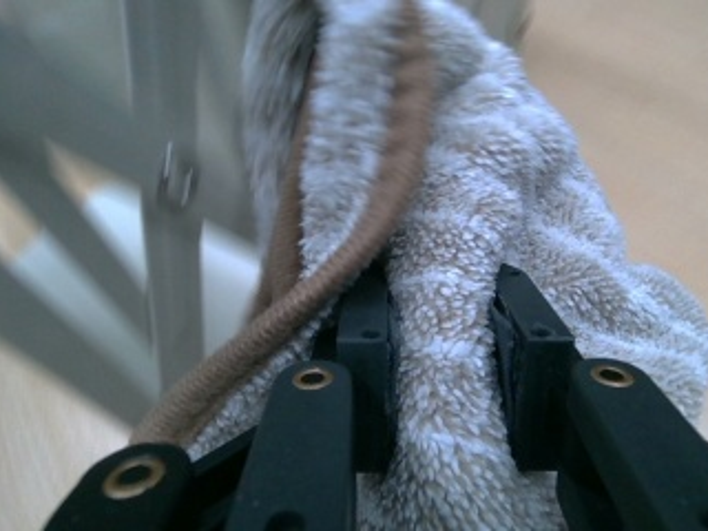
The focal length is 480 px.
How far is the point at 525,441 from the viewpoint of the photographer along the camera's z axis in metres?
0.073

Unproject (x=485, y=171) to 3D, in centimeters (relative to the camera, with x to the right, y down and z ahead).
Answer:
(2.6, -1.9, 9.4)

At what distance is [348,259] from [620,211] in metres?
0.164

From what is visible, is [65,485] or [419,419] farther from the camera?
[65,485]

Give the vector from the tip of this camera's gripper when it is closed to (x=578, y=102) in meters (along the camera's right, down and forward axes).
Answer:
(0.103, -0.094, 0.138)

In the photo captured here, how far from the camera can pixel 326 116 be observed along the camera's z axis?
94 millimetres

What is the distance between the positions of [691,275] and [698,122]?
4.06 inches

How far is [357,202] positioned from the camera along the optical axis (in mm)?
93

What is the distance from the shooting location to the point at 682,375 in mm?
94

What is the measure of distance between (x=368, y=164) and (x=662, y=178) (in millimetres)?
184

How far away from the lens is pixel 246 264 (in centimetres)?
20.8

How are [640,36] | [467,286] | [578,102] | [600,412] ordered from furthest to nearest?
[640,36], [578,102], [467,286], [600,412]

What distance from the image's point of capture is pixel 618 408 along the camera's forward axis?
0.057 meters

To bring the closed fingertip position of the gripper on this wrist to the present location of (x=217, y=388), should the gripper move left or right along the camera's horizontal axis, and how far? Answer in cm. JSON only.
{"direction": "left", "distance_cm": 4.3}

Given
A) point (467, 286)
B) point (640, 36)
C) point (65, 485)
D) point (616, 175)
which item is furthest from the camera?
point (640, 36)

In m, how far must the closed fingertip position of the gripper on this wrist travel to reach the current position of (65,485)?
0.137

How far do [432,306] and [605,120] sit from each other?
0.690 ft

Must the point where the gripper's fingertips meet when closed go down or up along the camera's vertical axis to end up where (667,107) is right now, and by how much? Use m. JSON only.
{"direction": "up", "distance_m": 0.090}

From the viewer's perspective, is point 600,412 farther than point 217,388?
No

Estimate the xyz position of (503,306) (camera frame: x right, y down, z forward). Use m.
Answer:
(0.027, 0.007, 0.083)

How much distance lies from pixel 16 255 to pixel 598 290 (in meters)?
0.240

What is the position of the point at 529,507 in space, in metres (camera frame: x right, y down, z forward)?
(0.028, 0.038, 0.073)

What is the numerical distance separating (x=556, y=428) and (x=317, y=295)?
46mm

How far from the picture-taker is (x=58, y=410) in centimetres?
17.7

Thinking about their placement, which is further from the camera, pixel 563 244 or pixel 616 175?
pixel 616 175

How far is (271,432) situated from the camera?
0.059 meters

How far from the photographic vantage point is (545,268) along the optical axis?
10.3 centimetres
